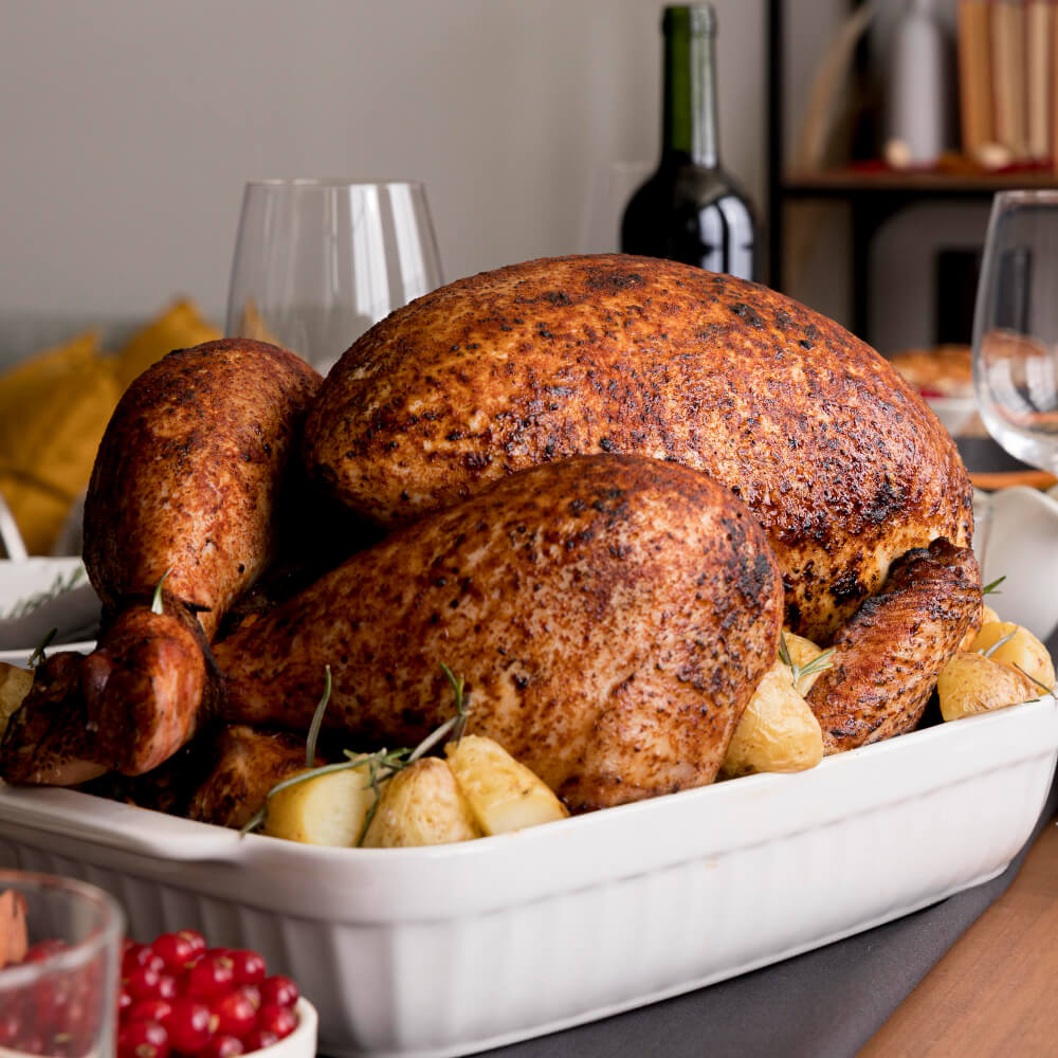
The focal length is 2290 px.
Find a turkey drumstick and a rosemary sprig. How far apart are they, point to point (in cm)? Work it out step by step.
Turkey drumstick: pixel (541, 630), depth ≈ 74.1 cm
Rosemary sprig: pixel (375, 760), depth ≈ 71.8 cm
Offset in the image plane ≈ 6.6 cm
Depth offset = 74.1 − 71.8 = 2.3 cm
Straight-line distance = √(offset in the image plane² + depth offset²) = √(6.6² + 2.3²) = 7.0 cm
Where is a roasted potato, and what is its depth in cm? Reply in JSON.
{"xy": [500, 786], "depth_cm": 71.3}
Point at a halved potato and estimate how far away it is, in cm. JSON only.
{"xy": [774, 730], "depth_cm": 76.3}
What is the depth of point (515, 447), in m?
0.820
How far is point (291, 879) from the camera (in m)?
0.690
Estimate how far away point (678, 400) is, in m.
0.845
